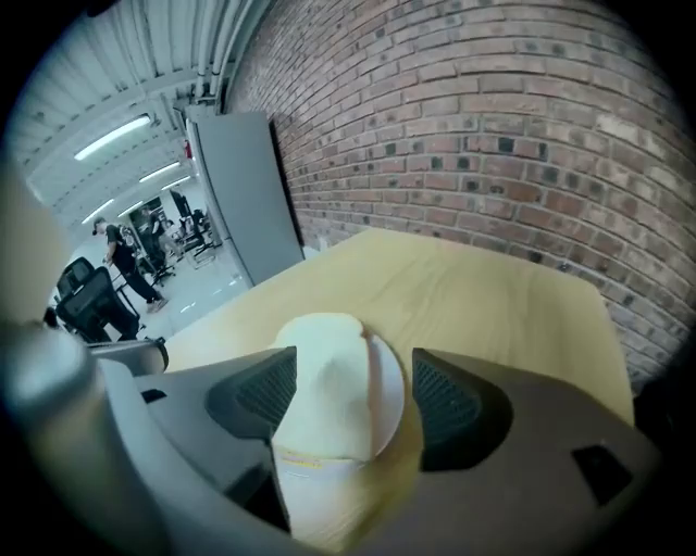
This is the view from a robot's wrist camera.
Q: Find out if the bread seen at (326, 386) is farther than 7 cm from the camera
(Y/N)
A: Y
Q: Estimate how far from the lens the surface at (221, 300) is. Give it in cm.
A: Somewhere near 202.0 cm.
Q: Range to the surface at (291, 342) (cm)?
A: I'd say 18.7 cm.
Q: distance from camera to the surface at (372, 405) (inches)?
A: Depth: 4.6 in.
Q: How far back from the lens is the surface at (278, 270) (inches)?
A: Close to 56.3 in.
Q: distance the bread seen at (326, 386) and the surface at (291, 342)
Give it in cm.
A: ~7.3 cm
